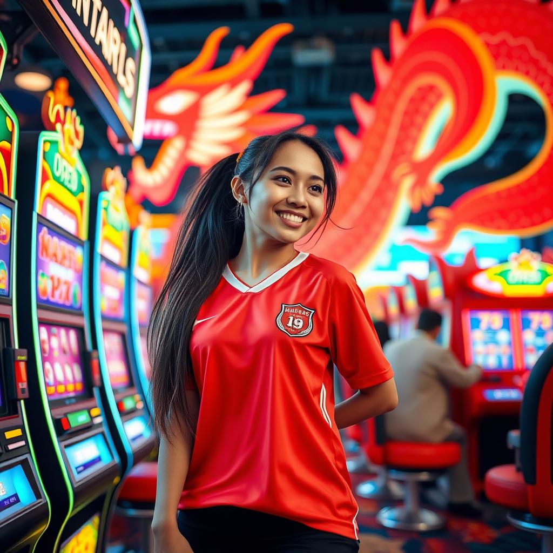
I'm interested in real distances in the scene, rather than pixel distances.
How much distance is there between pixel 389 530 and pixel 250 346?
316 centimetres

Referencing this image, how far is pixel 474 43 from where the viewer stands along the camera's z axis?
184 inches

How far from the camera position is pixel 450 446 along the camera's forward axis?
3.94m

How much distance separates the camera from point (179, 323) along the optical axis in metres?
1.32

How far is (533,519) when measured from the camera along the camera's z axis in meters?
2.57

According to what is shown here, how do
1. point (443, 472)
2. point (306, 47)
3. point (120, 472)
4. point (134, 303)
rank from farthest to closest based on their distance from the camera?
point (306, 47) → point (443, 472) → point (134, 303) → point (120, 472)

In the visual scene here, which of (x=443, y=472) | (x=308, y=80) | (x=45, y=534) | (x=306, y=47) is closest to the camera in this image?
(x=45, y=534)

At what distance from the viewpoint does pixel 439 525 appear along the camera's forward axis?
3.96 meters

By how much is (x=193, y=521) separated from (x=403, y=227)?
1112 centimetres

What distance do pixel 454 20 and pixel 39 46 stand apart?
556cm

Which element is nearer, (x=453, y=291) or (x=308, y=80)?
(x=453, y=291)

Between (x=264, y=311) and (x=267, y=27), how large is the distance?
660cm

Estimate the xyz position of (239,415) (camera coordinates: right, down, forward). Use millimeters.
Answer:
(-70, 262, 1223)

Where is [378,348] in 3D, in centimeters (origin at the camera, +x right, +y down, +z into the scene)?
(20, 14, 128)

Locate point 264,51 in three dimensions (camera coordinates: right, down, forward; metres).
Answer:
(-0.10, -1.80, 5.17)

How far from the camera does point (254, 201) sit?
131cm

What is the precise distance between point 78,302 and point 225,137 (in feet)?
9.33

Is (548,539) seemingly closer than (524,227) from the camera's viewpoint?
Yes

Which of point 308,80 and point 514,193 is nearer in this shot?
point 514,193

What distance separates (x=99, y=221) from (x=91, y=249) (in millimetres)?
122

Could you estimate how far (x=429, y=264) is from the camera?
16.7 feet

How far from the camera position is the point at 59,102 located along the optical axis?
7.36 feet

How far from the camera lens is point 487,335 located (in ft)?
15.5
